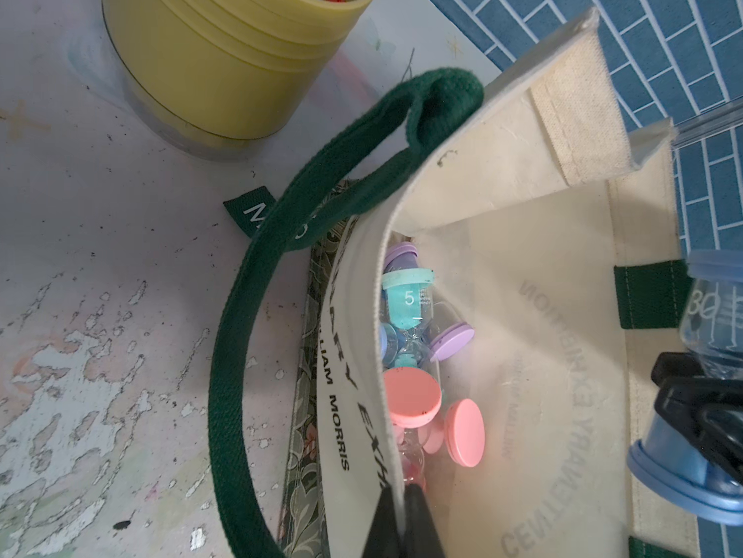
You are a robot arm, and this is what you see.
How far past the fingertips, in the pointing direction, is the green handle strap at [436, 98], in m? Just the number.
0.045

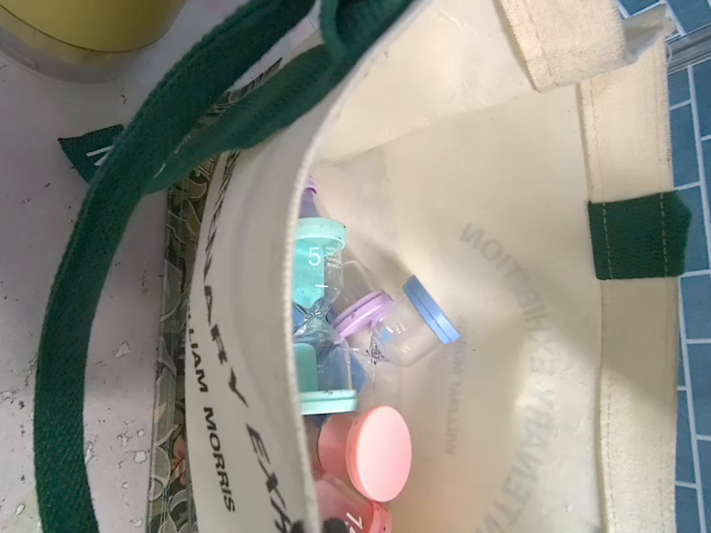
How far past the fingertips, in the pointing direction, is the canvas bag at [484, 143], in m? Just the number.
0.163

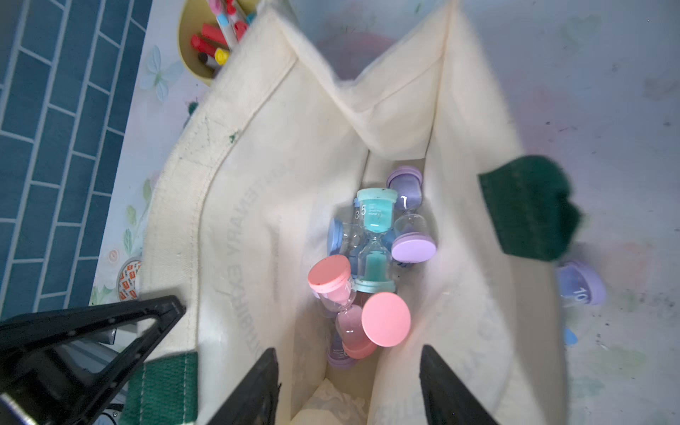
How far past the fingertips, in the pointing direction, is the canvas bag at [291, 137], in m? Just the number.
0.144

